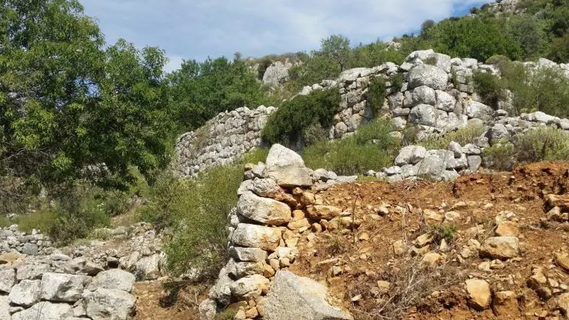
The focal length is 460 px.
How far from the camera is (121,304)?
261 inches

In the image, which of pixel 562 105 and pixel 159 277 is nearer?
pixel 159 277

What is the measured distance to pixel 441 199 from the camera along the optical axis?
505 centimetres

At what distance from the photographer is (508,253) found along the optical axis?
3807 millimetres

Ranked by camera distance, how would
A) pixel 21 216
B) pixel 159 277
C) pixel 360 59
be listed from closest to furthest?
pixel 159 277 < pixel 21 216 < pixel 360 59

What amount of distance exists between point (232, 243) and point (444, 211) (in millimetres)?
2524

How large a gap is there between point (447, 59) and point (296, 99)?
16.5ft

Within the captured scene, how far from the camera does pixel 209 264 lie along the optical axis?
285 inches

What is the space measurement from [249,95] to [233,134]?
811cm

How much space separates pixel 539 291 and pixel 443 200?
1755 mm

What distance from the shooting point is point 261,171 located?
5909 mm

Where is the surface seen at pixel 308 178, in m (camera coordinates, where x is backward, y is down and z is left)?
(-5.85, 0.24, -0.31)

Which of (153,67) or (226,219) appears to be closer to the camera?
(226,219)

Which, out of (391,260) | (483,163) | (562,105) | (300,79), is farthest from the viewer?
(300,79)

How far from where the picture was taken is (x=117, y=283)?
720 cm

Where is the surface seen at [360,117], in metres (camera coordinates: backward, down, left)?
(-13.58, -1.25, -2.28)

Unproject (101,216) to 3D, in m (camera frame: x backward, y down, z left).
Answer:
(-14.59, 1.79, 5.80)

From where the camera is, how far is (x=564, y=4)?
31733 millimetres

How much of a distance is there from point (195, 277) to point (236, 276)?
2508mm

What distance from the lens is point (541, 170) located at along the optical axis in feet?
15.5

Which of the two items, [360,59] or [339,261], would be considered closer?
[339,261]

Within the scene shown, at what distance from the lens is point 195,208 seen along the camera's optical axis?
28.7ft

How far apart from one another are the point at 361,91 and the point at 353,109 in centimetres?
58
